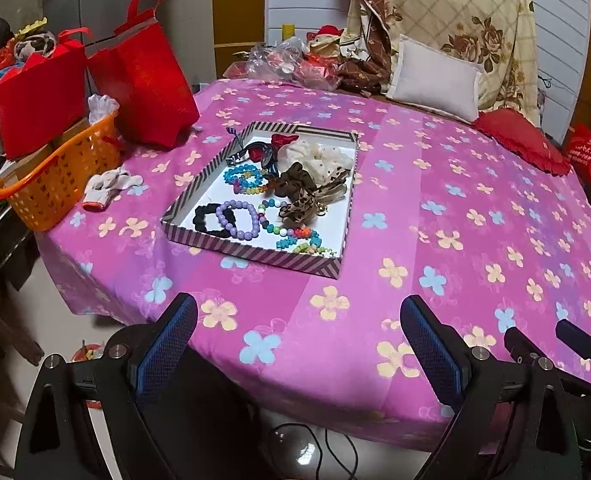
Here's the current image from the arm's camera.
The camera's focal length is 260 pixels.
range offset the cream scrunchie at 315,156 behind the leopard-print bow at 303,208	0.112 m
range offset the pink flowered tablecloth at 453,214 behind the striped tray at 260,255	0.086 m
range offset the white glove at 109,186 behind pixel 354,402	0.170 m
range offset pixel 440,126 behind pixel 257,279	0.379 m
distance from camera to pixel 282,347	0.238 m
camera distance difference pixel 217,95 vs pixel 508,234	0.369 m
